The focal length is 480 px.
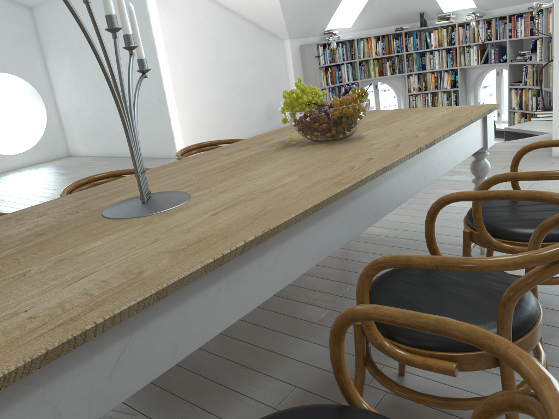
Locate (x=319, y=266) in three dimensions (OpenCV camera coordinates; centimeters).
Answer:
(23, 41, 277)

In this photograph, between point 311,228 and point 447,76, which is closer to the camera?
point 311,228

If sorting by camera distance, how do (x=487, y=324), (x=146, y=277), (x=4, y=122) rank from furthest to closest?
(x=4, y=122) → (x=487, y=324) → (x=146, y=277)

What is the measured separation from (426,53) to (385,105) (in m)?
18.0

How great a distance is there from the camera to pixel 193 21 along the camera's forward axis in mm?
6899

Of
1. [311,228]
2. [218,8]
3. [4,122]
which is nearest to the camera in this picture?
[311,228]

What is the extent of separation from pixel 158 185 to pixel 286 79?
7.19 m

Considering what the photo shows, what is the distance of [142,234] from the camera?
119 cm

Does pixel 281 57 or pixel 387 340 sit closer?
pixel 387 340

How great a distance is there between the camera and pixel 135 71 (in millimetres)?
7096

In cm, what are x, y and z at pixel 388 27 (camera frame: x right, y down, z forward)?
(208, -321, 924)

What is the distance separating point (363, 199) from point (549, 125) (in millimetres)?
5080

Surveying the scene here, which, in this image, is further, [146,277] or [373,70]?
[373,70]

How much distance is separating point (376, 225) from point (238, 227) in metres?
2.27

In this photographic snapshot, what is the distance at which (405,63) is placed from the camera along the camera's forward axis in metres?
9.07

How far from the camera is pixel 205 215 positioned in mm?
1275

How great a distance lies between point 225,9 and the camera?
7.35m

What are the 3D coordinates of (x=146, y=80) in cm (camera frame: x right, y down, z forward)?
(-193, -166, 700)

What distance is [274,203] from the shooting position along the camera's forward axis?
1.29m

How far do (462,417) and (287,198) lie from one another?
92 centimetres

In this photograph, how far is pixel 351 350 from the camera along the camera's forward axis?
6.42ft

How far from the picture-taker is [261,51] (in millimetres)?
8037

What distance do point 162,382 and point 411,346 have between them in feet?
3.79
